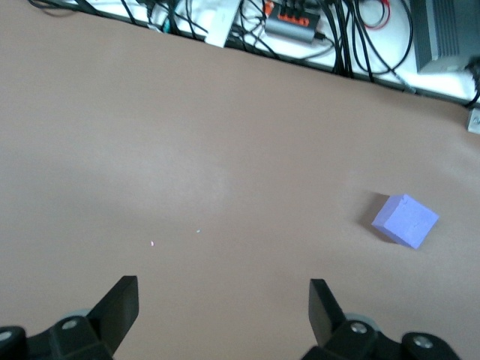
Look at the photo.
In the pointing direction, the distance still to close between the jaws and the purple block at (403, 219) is 28 centimetres.
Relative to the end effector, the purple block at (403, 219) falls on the right.
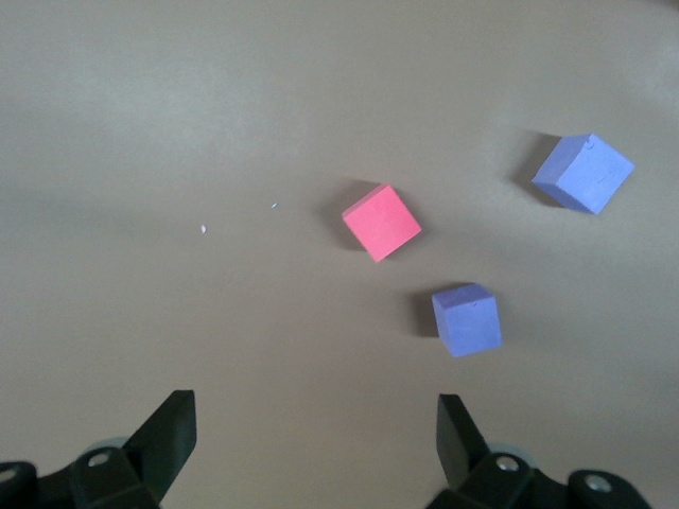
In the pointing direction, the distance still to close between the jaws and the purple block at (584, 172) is 27 centimetres.
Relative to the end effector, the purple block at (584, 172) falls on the right.
